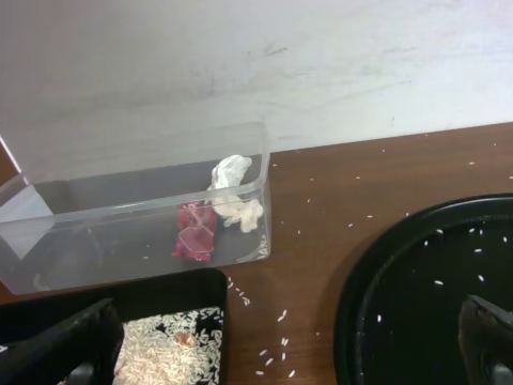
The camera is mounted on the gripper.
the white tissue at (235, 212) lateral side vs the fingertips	left
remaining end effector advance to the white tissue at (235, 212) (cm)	22
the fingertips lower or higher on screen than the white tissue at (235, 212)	lower
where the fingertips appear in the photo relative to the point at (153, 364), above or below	above
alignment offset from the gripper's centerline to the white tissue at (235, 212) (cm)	left by 5; down by 9
